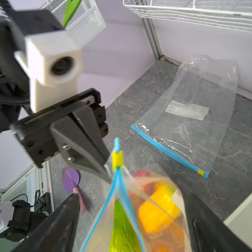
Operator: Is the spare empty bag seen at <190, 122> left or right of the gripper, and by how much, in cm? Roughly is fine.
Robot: Laterally, the spare empty bag seen at <190, 122> lies away from the gripper tips by 18 centimetres to the right.
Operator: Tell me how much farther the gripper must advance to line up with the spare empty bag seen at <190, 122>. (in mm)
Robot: The axial distance from the jaws to the spare empty bag seen at <190, 122> is 336 millimetres.
